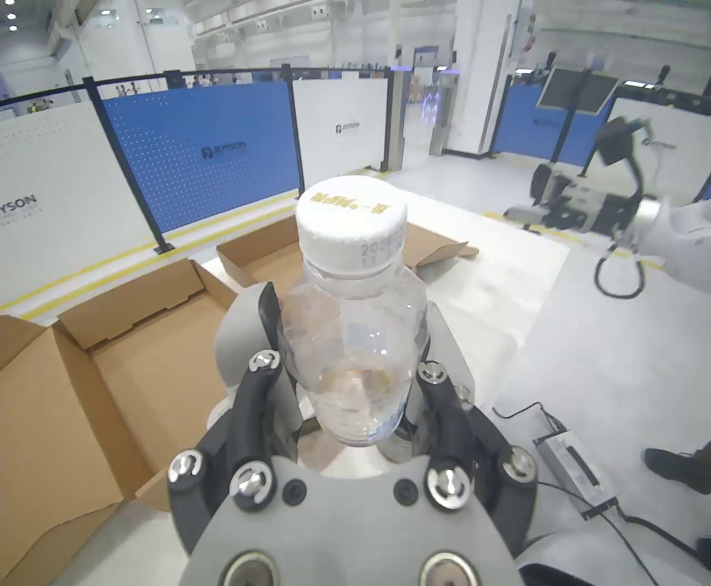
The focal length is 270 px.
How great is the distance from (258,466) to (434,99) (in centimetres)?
518.8

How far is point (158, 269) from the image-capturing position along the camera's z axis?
0.443m

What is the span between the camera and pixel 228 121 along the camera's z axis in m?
2.108

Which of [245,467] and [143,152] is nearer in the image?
[245,467]

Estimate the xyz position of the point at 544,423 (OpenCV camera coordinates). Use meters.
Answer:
(0.797, 0.486, 1.052)

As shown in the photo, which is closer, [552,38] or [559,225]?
[559,225]

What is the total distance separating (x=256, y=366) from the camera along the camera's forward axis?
0.092 metres

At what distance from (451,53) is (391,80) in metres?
1.424

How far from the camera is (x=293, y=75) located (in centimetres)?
226.4

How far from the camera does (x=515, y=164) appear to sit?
157.33 inches

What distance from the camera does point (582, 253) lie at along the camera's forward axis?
2.070 m

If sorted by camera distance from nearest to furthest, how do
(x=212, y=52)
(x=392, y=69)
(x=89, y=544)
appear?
(x=89, y=544) → (x=212, y=52) → (x=392, y=69)

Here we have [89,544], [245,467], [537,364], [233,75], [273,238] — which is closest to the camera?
[245,467]

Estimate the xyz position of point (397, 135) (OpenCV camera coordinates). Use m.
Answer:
(0.619, -2.179, 3.371)

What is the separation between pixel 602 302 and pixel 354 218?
88.53 inches

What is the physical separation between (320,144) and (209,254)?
172.8 cm

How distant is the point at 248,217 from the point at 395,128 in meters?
2.238

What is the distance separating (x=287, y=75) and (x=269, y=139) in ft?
1.796

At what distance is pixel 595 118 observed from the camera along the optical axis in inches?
128.17

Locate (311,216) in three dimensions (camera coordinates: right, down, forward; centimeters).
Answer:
(-1.1, -2.6, 7.7)

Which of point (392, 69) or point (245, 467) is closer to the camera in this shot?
point (245, 467)

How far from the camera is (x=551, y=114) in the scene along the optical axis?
3628 millimetres

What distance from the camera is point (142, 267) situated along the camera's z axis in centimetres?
194.9
